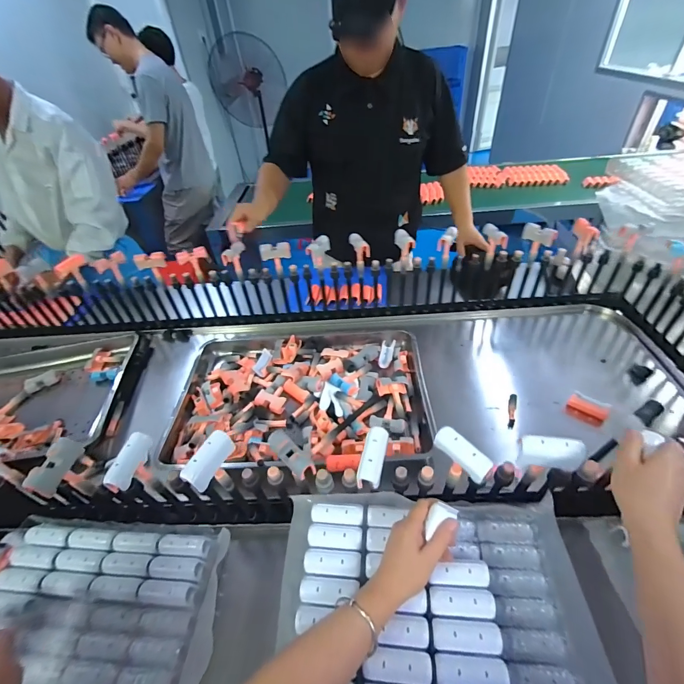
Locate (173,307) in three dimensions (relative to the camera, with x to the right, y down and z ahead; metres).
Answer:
(-0.520, -0.106, 1.085)

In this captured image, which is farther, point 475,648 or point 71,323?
point 71,323

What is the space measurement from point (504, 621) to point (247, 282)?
0.917 metres

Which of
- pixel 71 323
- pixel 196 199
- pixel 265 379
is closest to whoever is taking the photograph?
pixel 265 379

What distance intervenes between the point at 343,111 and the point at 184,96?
1.525 m

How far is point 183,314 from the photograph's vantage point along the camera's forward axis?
3.600 feet

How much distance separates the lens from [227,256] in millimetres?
938

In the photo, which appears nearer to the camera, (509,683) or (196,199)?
(509,683)

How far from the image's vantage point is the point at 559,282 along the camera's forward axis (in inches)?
40.89

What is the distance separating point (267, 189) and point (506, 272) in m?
0.742

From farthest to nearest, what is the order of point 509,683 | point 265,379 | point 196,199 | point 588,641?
1. point 196,199
2. point 265,379
3. point 588,641
4. point 509,683

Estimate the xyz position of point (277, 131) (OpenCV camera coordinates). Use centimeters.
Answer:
(-20.3, -66.5, 110.8)

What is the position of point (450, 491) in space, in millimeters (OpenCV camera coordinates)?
(169, 234, 548)

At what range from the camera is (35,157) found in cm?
111.6

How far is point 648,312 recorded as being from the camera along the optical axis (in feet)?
3.009

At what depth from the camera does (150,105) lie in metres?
1.854

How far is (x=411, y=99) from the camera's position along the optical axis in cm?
101.3

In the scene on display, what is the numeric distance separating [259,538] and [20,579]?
1.159 feet

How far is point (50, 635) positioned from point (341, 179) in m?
1.233

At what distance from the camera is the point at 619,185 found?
1.098 metres

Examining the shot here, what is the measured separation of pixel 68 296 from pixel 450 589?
48.54 inches

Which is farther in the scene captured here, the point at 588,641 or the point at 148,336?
the point at 148,336

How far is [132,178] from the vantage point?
207.4cm
